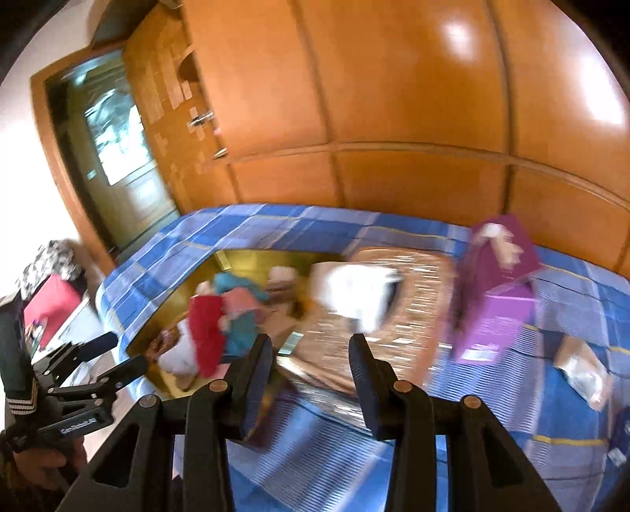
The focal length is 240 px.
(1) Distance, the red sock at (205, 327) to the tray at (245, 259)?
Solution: 0.20 m
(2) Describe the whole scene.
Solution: Several objects are laid out on a blue plaid cover in front of a curved, shiny wooden panel, including a gold container of colorful cloth items, a shiny container holding something white, and a purple box. Black gripper jaws reach in from the bottom, and another gripper with a hand near it is at the left. An open wooden door is in the background.
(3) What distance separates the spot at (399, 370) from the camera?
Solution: 0.15 m
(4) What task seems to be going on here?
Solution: Someone seems to be sorting small cloth items and other objects between containers using hand-held grippers.
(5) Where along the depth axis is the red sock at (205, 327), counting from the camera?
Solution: 0.26 m
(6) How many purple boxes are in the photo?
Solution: There is one purple box.
